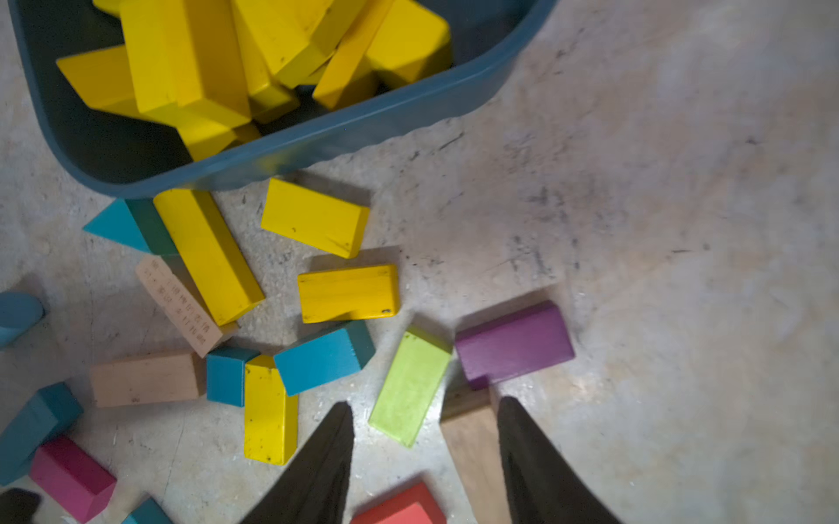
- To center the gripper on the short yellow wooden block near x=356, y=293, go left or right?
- left
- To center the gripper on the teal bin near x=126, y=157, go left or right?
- left
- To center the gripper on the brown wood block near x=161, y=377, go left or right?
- left
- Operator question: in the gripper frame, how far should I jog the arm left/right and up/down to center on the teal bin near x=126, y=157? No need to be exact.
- 0.16 m left / 0.06 m up
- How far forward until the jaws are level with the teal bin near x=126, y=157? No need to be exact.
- about 0.10 m
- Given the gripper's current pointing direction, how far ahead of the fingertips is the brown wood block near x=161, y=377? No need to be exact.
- about 0.08 m
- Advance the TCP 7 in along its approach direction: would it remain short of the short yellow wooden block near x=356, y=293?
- no
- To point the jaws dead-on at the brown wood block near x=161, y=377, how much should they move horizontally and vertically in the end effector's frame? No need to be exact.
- 0.18 m left / 0.07 m down
